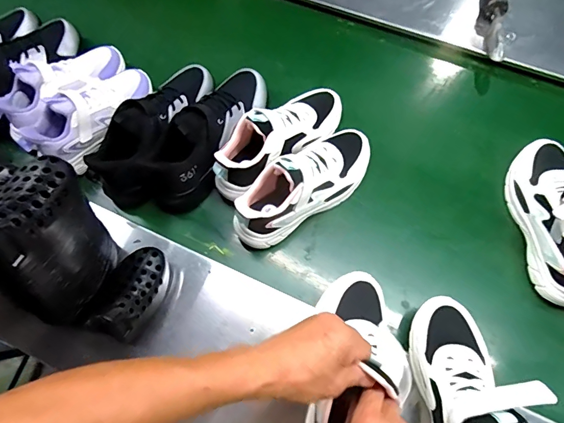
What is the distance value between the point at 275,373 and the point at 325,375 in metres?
0.048

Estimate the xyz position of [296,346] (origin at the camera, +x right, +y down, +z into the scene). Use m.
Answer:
(0.013, 0.125, 0.366)

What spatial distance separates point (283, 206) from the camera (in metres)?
0.576

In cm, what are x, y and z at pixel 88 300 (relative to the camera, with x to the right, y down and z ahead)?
(-26.5, 12.1, 54.2)

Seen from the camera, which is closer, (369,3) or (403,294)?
(403,294)

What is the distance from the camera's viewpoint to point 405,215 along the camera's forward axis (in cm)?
66.8

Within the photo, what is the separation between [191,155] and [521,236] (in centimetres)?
54.2

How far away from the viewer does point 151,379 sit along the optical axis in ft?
1.046

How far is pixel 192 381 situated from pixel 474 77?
0.722 m

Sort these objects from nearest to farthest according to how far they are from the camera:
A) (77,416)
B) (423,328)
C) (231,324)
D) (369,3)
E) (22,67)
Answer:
(77,416) < (423,328) < (231,324) < (22,67) < (369,3)

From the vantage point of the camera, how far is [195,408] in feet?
1.067

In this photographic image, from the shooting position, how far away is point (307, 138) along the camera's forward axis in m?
0.658

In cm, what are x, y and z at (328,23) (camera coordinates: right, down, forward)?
(9.4, -37.5, 78.6)

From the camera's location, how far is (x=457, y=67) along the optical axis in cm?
75.1

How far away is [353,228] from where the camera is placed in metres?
0.656

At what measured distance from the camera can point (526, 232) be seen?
616 mm

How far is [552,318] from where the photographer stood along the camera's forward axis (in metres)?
0.590

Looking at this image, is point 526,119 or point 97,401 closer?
point 97,401

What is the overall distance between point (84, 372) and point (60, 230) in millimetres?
189

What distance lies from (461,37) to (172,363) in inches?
32.24

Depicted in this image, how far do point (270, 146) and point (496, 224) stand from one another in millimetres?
393

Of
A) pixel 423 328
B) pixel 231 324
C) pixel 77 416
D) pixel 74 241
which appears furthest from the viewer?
pixel 231 324

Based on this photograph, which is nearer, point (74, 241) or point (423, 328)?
point (74, 241)
